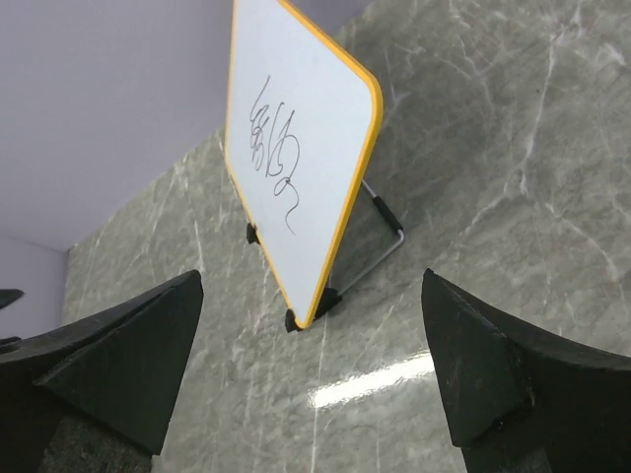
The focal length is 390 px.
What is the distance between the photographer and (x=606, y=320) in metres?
0.299

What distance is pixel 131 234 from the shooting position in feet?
2.573

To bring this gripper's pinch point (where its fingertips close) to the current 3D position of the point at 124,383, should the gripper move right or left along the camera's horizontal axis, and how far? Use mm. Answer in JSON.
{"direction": "left", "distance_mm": 43}

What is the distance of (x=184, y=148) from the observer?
2.441 feet

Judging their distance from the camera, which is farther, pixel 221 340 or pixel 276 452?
pixel 221 340

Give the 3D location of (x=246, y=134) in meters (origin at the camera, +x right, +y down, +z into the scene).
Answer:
(-0.100, -0.132, 0.510)

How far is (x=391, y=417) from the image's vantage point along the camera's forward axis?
373 mm

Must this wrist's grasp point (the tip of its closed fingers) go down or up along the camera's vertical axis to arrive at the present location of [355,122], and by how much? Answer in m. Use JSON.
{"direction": "up", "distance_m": 0.098}

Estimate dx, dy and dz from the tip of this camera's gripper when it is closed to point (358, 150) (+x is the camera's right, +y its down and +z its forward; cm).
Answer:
(3.0, -7.8, 12.7)

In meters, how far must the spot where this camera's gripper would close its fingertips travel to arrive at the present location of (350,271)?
0.305

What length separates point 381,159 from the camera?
0.475 meters

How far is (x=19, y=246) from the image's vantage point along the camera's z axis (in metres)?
0.892

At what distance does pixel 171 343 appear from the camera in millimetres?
120

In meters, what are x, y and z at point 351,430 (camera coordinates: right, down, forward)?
(0.029, 0.199, 0.392)

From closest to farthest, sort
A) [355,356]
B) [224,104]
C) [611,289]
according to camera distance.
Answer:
[611,289]
[355,356]
[224,104]

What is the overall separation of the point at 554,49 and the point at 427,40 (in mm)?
154

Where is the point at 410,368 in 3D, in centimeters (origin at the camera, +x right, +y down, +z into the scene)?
(8.5, 13.0, 37.7)

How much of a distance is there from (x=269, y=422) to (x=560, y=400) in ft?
1.473

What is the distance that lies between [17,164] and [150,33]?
0.384 metres

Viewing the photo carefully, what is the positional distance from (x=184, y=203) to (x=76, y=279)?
38.8 cm

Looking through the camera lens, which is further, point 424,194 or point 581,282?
point 424,194

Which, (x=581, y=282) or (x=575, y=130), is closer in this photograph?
(x=581, y=282)

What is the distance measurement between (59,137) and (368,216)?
57.7 cm

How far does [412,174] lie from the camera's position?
1.451ft

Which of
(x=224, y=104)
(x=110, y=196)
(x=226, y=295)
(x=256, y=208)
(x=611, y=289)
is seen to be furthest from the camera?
(x=110, y=196)

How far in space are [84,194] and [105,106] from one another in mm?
250

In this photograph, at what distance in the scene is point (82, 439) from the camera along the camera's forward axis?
78 millimetres
